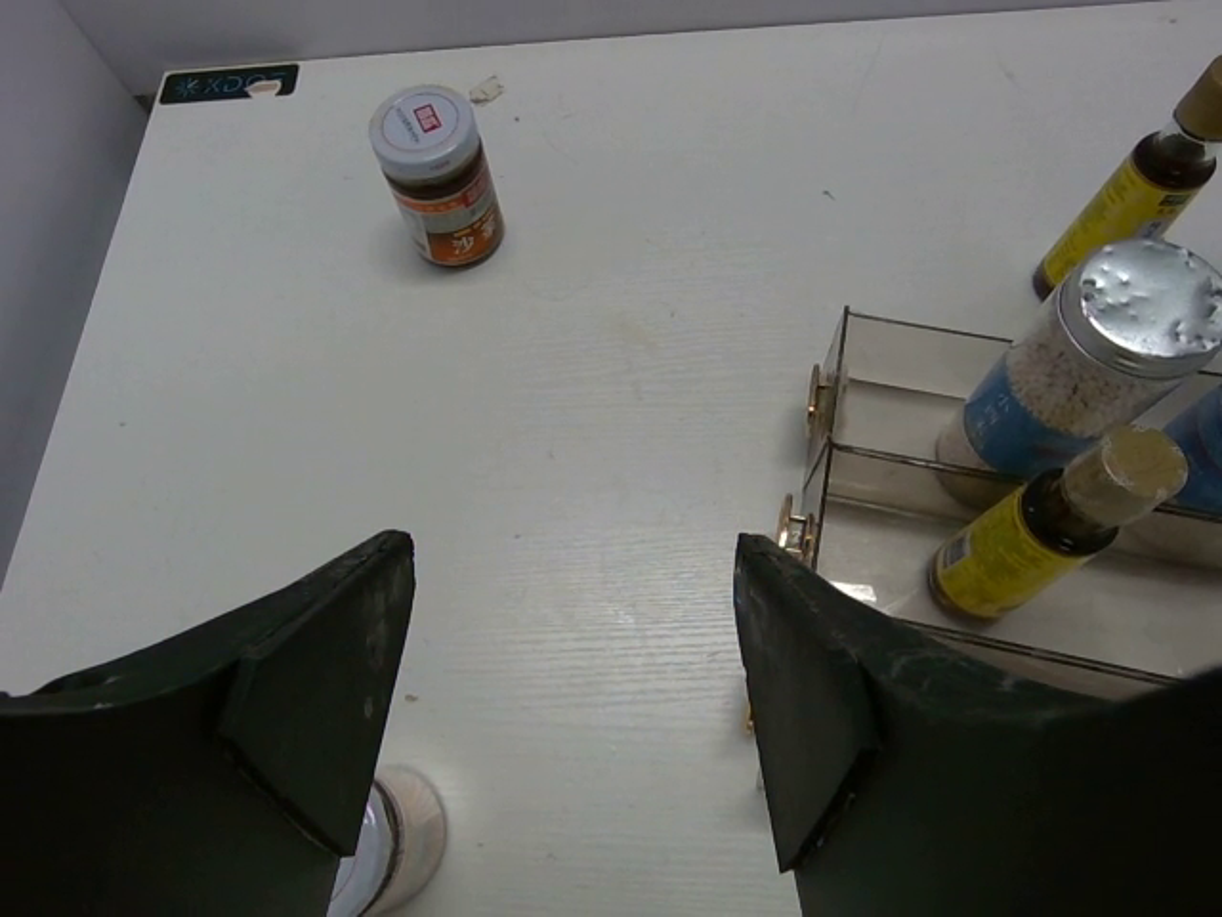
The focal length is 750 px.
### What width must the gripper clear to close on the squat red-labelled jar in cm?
5.7 centimetres

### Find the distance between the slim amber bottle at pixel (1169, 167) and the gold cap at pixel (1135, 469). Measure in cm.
20.2 centimetres

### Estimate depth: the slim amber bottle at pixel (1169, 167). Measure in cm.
35.6 centimetres

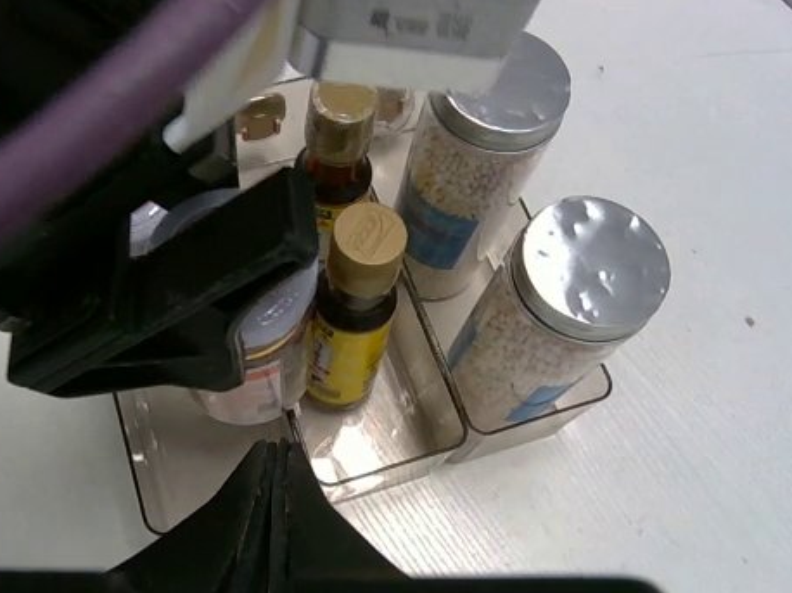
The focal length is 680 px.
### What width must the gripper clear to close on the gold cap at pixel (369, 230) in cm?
2.7 centimetres

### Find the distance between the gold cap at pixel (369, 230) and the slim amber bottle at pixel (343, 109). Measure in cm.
5.5 centimetres

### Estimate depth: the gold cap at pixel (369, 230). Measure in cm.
25.0 centimetres

